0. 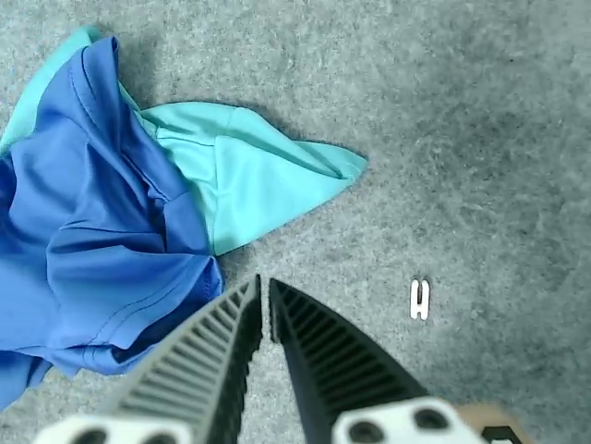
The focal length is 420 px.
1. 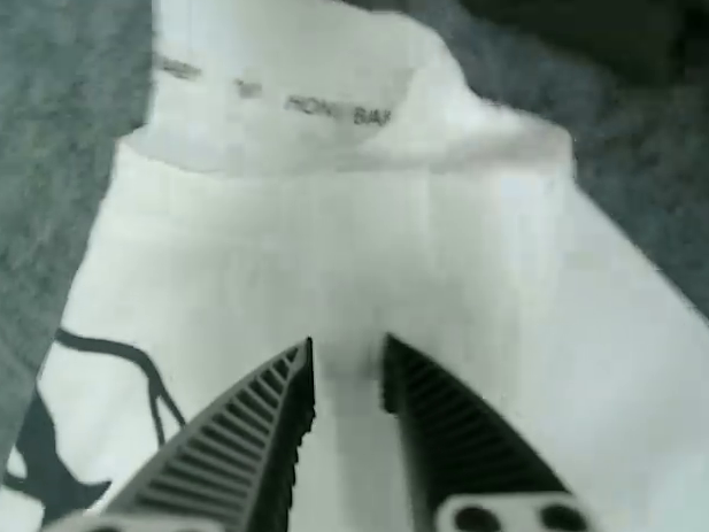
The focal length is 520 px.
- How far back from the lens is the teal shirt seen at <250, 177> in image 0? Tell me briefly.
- That's 23.9 centimeters.
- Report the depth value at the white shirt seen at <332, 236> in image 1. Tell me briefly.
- Looks like 14.7 centimeters.
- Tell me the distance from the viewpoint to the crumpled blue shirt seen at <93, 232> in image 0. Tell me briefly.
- It's 22.1 centimeters away.
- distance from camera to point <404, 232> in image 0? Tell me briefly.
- Point <404, 232> in image 0 sits about 24.4 centimeters away.
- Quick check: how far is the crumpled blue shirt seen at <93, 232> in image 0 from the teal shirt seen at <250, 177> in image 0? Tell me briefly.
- Close to 8.9 centimeters.
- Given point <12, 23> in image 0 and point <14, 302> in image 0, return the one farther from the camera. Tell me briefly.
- Point <12, 23> in image 0, I'd say.
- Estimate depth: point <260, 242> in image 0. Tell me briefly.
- Approximately 26.1 centimeters.
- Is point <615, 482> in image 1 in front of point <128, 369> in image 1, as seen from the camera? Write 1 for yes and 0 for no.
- 1
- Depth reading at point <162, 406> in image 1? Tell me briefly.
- Looks like 15.9 centimeters.
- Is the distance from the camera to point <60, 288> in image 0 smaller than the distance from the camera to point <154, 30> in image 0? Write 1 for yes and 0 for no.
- 1
